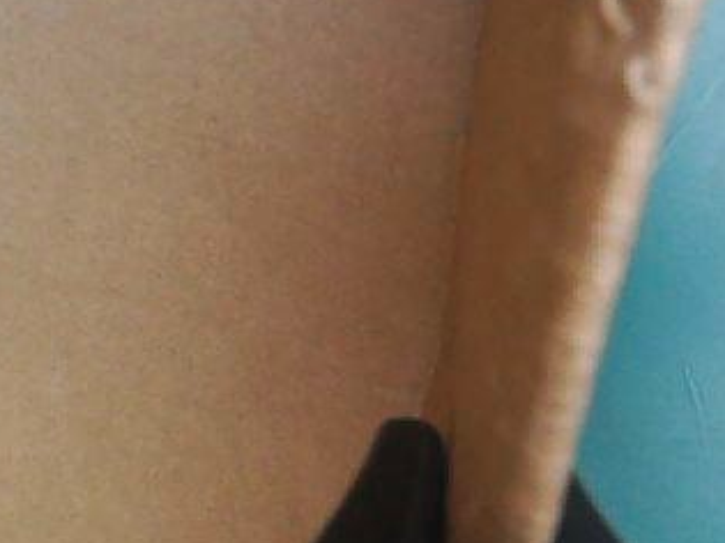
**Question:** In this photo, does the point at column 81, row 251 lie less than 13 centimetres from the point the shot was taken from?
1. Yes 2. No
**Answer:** 2

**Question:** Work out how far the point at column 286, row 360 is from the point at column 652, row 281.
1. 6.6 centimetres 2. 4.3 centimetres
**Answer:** 1

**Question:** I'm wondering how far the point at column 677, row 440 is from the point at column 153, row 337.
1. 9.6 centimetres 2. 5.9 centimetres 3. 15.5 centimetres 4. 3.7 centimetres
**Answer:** 1

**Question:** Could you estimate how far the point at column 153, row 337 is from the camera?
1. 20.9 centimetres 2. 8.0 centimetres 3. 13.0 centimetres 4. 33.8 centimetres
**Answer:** 1

